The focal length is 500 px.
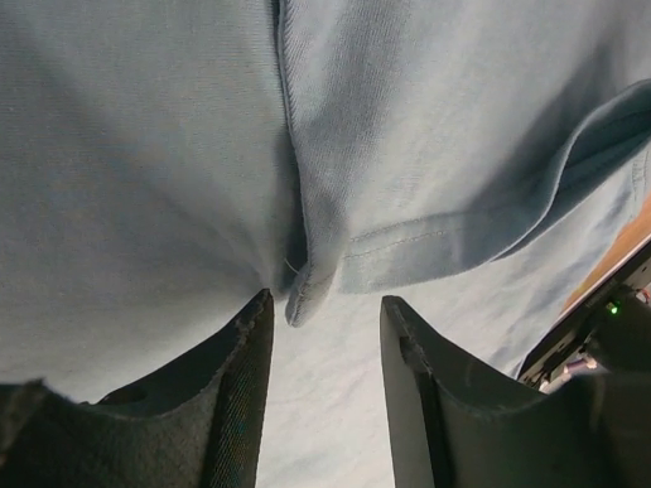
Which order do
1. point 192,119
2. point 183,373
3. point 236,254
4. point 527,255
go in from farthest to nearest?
point 527,255 > point 236,254 > point 192,119 > point 183,373

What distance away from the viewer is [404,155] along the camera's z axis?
0.498ft

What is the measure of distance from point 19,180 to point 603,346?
41.8cm

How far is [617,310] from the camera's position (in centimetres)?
38.8

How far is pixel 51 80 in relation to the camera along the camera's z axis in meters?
0.087

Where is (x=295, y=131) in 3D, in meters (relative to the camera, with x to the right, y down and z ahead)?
(-0.007, -0.028, 0.123)

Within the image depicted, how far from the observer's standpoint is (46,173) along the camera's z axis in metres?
0.096

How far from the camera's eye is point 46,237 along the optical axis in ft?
0.341

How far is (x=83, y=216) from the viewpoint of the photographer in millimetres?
106

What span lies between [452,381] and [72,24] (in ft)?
0.283

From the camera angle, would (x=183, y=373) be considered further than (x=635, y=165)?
No

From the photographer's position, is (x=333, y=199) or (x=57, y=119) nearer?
(x=57, y=119)

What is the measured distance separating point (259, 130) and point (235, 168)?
0.43 inches

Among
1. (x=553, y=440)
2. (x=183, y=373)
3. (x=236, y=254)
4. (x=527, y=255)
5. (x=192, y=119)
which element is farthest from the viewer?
(x=527, y=255)

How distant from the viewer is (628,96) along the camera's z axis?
17.3 centimetres

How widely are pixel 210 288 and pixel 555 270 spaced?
9.00 inches

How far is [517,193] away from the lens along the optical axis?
0.202 m

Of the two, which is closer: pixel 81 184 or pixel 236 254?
pixel 81 184

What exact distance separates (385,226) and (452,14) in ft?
0.228

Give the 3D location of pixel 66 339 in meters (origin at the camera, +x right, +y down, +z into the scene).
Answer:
(-0.063, 0.023, 0.123)

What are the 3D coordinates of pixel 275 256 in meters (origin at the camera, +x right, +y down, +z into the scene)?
(-0.015, 0.004, 0.148)

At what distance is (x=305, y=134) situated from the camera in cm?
12.5

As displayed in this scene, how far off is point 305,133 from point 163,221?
0.041m
